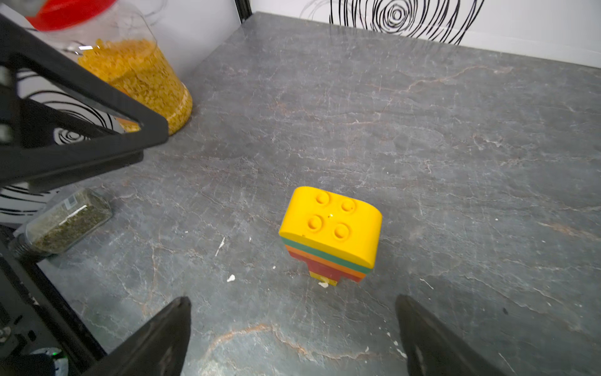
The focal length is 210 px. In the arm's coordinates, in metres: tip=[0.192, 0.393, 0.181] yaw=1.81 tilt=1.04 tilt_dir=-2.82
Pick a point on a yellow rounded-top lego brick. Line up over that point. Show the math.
Yellow rounded-top lego brick: at (330, 222)
Going straight down, the gripper lands at: (315, 322)
Gap right in the picture ≈ 0.019 m
Gap up in the picture ≈ 0.044 m
Picture right, in the arm's axes = (cos(yaw), sin(yaw)) = (cos(1.81), sin(1.81)) = (-0.237, 0.972)
Picture up, in the arm's axes = (-sin(yaw), cos(yaw)) = (-0.972, -0.237)
Move = gap right × picture right + gap up × picture up = 0.019 × (-0.237, 0.972) + 0.044 × (-0.972, -0.237) = (-0.047, 0.008) m
Goal = tip + move = (0.192, 0.393) + (-0.047, 0.008) = (0.145, 0.401) m
Distance to move = √((-0.047)² + 0.008²) = 0.048 m
Already lined up (within 0.02 m)? 0.048 ≥ 0.02, so no
